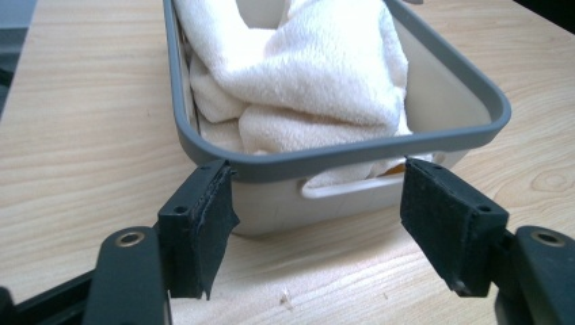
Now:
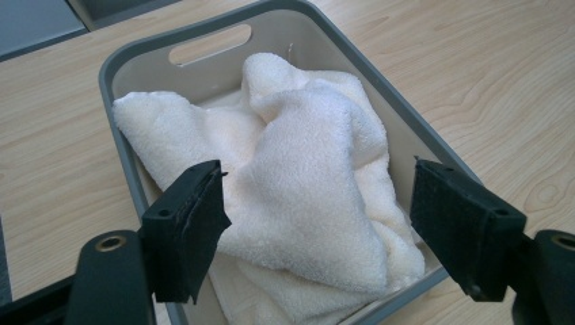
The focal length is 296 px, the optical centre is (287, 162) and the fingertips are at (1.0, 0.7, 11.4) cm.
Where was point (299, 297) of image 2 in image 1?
[302, 131]
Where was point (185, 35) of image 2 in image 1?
out of view
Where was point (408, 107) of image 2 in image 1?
[442, 41]
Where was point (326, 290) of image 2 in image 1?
[332, 128]
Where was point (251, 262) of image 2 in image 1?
[261, 97]
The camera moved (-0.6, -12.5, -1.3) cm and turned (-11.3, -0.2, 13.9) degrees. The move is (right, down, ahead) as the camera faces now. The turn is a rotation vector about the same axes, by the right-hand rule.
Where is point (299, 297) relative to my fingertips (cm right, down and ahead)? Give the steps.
In image 1: (302, 131)
Lens distortion: small
Corrected for the turn = (302, 131) rotated by (11.3, 0.2, -13.9) degrees = (288, 68)
Parallax in y = 68 - 297 = -229 px
Pixels from centre = 68 - 162 = -94 px
Depth = (focal length × move down - pixels from centre × move ahead) / parallax = (296 × (-12.5) - (-94) × (-1.3)) / (-229) = (-3700 - 122.2) / (-229) = -3822.2 / (-229) = 16.7 cm
Right of the camera = (x - centre x) × depth / focal length = (299 - 287) × 16.7 / 296 = 0.7 cm
Down from the camera = (y - centre y) × depth / focal length = (297 - 162) × 16.7 / 296 = 7.6 cm
Offset = (right, down, depth) - fingertips = (0.7, 7.6, 16.7) - (1.0, 0.7, 11.4) = (-0.3, 6.9, 5.3) cm
Would closing now pinch that exact spot? no
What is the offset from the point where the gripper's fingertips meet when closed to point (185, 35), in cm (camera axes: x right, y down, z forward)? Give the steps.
In image 1: out of view, so can't triangulate
Estimated depth ≈ 25.8 cm
Right of the camera ≈ -9.0 cm
Down from the camera ≈ -11.2 cm
Offset = (right, down, depth) - fingertips = (-9.0, -11.2, 25.8) - (1.0, 0.7, 11.4) = (-10.0, -11.9, 14.4) cm
Would closing now pinch that exact spot? no
